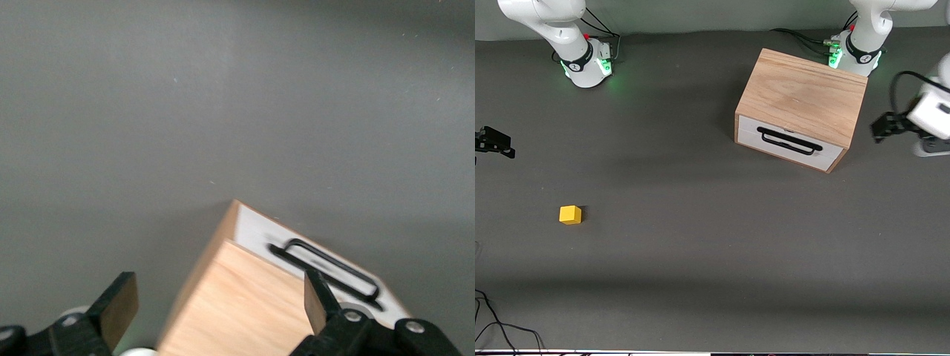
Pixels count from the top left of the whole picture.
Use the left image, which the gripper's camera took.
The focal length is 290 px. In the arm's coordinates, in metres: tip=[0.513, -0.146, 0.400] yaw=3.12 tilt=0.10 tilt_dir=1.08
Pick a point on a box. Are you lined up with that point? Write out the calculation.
Box: pixel (245, 304)
Spot straight below the gripper: (243, 176)
Error right in the picture ≈ 0.006 m
Error up in the picture ≈ -0.143 m
Picture right, in the arm's axes = (cos(yaw), sin(yaw)) = (cos(3.12), sin(3.12)) = (-1.000, 0.022)
Picture up, in the arm's axes = (-sin(yaw), cos(yaw)) = (-0.022, -1.000)
Move = error right × picture right + error up × picture up = 0.006 × (-1.000, 0.022) + (-0.143) × (-0.022, -1.000) = (-0.003, 0.143) m
New position = tip + move = (0.513, -0.146) + (-0.003, 0.143) = (0.510, -0.003) m
Length of the move = √((-0.003)² + 0.143²) = 0.143 m
Lined up (within 0.02 m)? 0.143 ≥ 0.02, so no
